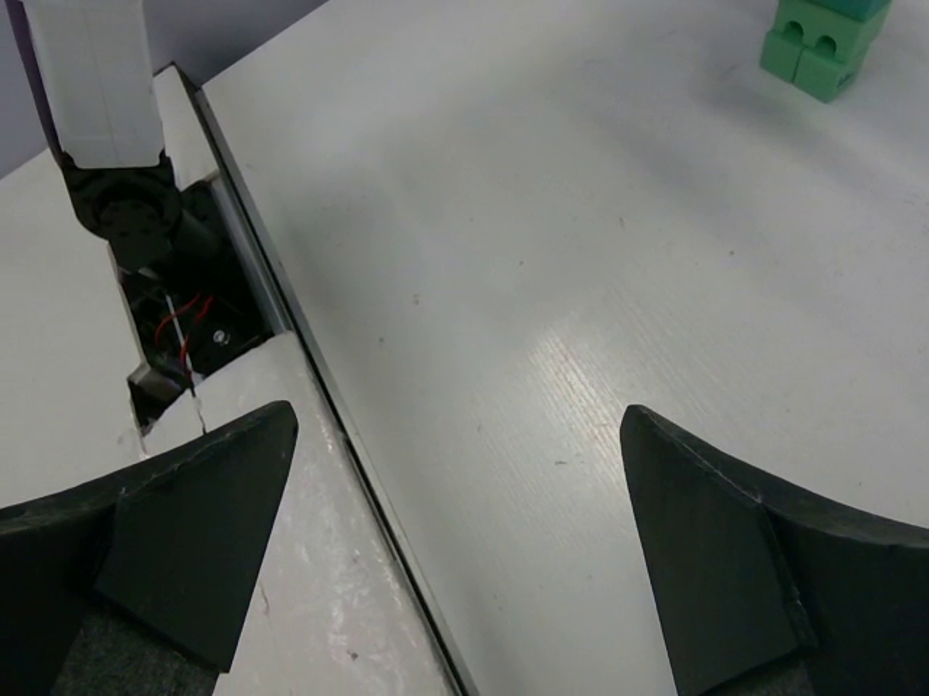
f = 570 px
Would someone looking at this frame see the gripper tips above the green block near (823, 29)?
No.
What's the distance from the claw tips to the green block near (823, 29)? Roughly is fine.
39 cm.
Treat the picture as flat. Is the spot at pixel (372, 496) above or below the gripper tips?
Below.
